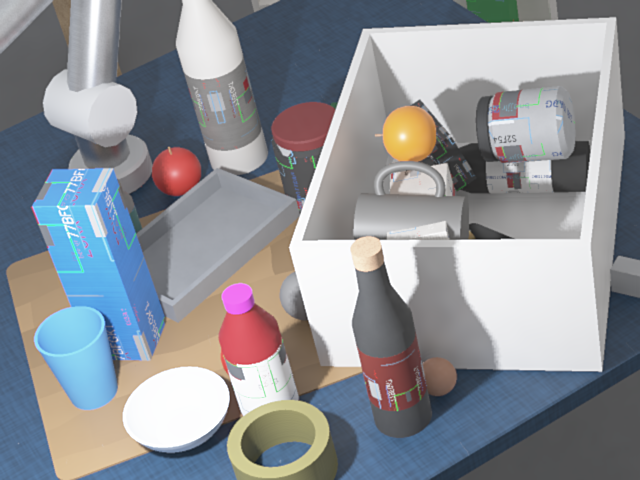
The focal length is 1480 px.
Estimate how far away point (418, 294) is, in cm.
150.3
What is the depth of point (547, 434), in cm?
262.6
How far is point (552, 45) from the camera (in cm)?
173.6
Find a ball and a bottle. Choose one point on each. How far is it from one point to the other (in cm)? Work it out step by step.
Ball: at (439, 376), depth ≈ 151.4 cm
Bottle: at (254, 351), depth ≈ 146.7 cm
Offset across the image ≈ 18.9 cm
Depth offset = 151.4 − 146.7 = 4.7 cm
Straight-line distance = √(offset across the image² + depth offset²) = √(18.9² + 4.7²) = 19.5 cm
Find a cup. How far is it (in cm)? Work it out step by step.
Pixel: (84, 366)
Opposite edges: (57, 312), (112, 398)
Size in pixels = √((112 − 57)² + (398 − 312)²) = 102 px
True size ≈ 11.1 cm
Depth = focal length × true size / size in pixels = 1480 × 11.1 / 102 = 161.1 cm
